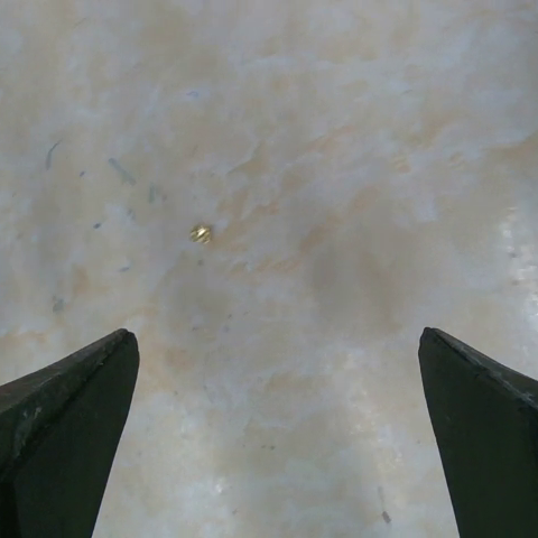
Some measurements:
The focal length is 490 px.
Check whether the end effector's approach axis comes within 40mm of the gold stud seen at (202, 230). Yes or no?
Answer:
No
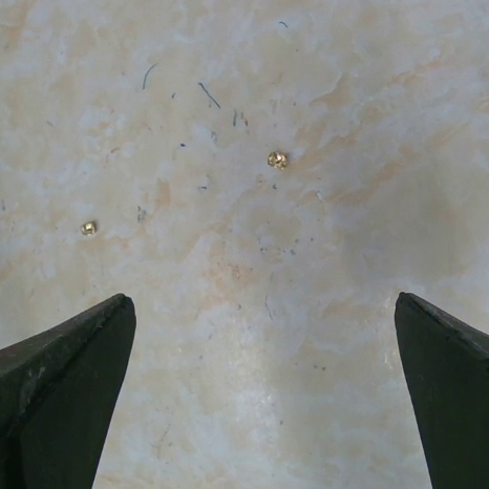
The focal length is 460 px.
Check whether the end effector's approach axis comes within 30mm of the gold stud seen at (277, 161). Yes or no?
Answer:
No
